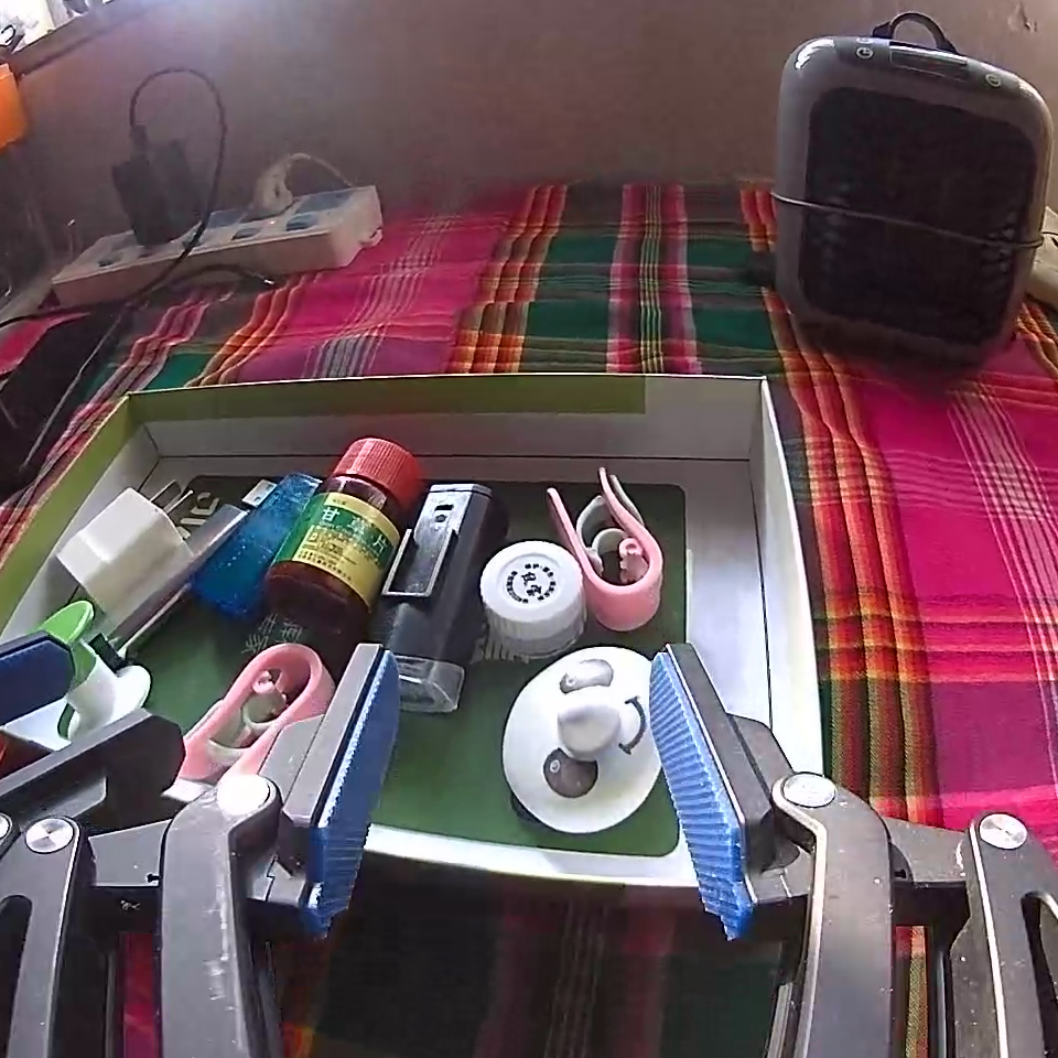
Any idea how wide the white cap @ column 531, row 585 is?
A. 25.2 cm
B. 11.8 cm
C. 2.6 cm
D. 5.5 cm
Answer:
C. 2.6 cm
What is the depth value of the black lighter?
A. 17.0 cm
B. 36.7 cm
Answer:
A. 17.0 cm
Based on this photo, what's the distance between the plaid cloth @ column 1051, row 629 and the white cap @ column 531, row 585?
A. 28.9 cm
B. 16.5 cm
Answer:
B. 16.5 cm
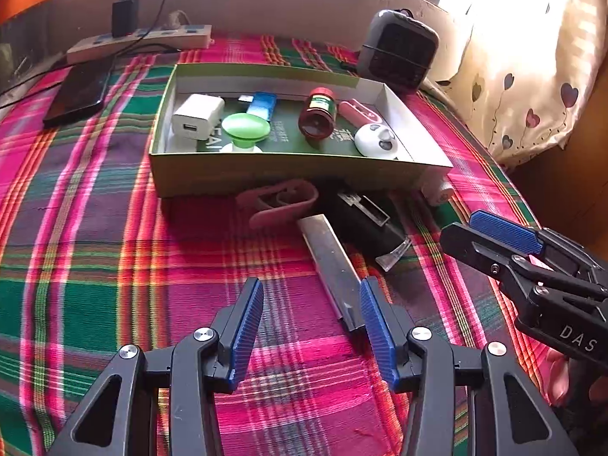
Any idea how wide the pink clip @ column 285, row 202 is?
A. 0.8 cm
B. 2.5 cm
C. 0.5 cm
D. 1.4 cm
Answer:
B. 2.5 cm
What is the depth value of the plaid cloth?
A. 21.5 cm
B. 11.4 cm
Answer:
B. 11.4 cm
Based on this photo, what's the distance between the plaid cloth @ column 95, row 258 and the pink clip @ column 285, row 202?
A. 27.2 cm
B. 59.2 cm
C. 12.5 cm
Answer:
C. 12.5 cm
